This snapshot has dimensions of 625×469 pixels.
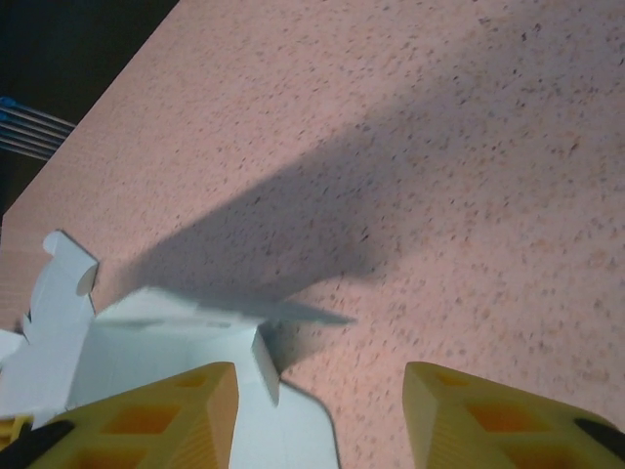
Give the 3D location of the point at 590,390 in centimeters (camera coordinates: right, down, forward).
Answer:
(11.3, 6.2, 15.4)

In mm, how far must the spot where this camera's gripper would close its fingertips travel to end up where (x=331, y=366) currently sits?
147

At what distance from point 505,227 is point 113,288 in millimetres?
401

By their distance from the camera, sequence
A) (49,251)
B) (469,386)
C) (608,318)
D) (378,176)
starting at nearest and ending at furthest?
1. (469,386)
2. (608,318)
3. (378,176)
4. (49,251)

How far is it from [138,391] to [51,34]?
0.525m

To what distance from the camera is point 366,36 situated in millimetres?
252

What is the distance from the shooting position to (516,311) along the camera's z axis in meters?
0.175

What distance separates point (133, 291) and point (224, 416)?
14.02 inches

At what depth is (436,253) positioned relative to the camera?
0.202 metres

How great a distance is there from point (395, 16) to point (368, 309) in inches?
7.24

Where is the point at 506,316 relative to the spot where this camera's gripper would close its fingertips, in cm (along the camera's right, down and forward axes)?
(8.8, 0.2, 8.4)

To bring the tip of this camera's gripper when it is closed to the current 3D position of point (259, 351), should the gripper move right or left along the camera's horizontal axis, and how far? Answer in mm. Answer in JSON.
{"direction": "left", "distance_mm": 38}

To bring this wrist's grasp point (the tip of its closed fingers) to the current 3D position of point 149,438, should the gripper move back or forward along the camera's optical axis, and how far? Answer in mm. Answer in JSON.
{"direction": "back", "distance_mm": 34}

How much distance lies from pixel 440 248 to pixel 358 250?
1.99 inches

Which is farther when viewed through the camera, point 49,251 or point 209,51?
point 49,251

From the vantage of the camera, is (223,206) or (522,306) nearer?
(522,306)

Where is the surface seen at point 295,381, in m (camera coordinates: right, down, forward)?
(-0.012, 0.093, 0.248)

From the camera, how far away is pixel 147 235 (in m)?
0.394

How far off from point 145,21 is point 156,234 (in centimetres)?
26.0

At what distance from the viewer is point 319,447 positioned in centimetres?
22.9

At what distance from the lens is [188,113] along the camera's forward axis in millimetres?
377

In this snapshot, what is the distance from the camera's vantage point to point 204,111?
0.360 m

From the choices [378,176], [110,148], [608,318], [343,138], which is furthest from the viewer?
[110,148]

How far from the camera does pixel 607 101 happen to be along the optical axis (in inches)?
6.47

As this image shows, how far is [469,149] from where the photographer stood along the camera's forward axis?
199 millimetres

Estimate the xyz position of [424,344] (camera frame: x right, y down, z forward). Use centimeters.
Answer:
(5.8, 5.5, 19.9)
